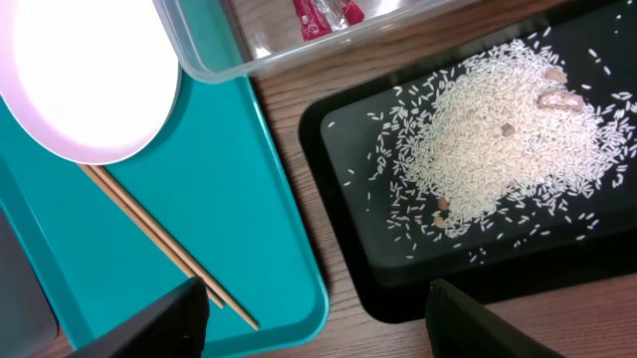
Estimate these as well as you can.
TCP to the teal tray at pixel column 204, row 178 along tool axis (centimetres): 20.2
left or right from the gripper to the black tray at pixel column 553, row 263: right
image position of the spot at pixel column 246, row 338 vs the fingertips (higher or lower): lower
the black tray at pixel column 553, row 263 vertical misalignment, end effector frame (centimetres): 9.9 down
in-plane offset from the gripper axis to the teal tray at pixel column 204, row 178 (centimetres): 10.5 left, then 5.5 down
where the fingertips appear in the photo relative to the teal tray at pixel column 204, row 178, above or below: below
